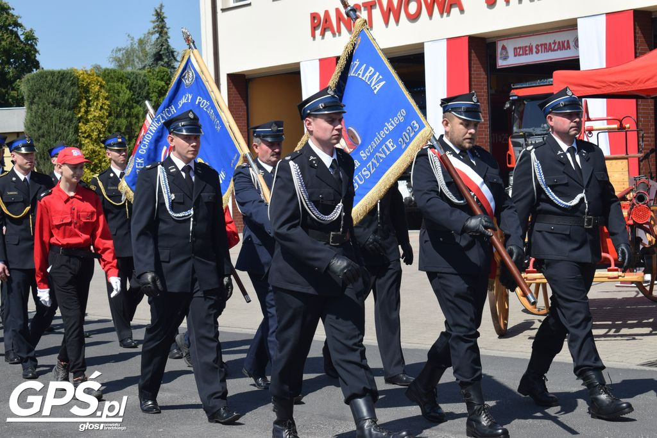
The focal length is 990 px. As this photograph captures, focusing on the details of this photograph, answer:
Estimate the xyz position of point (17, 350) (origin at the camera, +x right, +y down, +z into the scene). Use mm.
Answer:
(-2713, 1148, 8648)

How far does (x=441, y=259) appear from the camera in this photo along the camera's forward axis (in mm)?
6023

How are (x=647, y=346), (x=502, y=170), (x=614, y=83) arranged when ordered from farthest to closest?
(x=502, y=170)
(x=614, y=83)
(x=647, y=346)

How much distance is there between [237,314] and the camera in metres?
12.1

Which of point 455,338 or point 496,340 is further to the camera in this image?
point 496,340

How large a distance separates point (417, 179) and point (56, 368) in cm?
368

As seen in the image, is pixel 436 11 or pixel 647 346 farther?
pixel 436 11

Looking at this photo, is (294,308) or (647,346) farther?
(647,346)

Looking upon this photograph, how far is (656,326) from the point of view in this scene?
9.55 metres

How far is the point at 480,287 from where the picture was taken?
19.7 feet

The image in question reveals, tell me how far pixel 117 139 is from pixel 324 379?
3.56m

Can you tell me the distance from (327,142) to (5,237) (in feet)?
15.1

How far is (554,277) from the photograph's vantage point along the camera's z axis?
21.0ft

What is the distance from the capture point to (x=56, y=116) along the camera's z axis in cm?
3269

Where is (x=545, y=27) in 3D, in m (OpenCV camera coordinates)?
(4.18, -3.70, 19.12)

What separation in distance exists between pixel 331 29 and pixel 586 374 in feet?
57.3

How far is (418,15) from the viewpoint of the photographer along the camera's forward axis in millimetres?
20984

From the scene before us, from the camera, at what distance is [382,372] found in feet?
26.4

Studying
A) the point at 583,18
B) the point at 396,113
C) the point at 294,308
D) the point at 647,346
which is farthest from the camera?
the point at 583,18

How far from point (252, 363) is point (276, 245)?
2298mm

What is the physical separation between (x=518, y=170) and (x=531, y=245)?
507 millimetres

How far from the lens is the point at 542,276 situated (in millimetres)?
9234

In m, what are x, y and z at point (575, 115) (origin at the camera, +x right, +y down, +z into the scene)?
(1.62, -0.68, 6.50)
